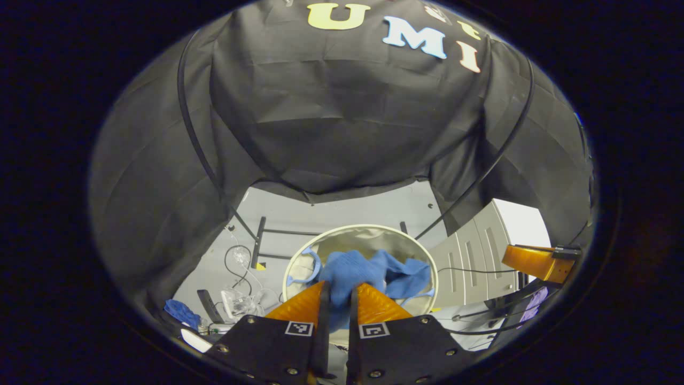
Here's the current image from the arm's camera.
[request] Please report the distance between the lens and the spot at (x=262, y=188). Answer in a sentence.
[reply] The spot at (x=262, y=188) has a depth from the camera of 0.919 metres.
[request] Which sits closer to the camera, the spot at (x=312, y=208) or the spot at (x=389, y=71), in this frame? Answer in a sentence.
[reply] For the spot at (x=312, y=208) versus the spot at (x=389, y=71), closer to the camera is the spot at (x=389, y=71).
[request] Depth-wise, the spot at (x=473, y=171) or the spot at (x=256, y=236): which comes first? Answer in a sentence.
[reply] Comparing the spot at (x=473, y=171) with the spot at (x=256, y=236), the nearer to the camera is the spot at (x=256, y=236).
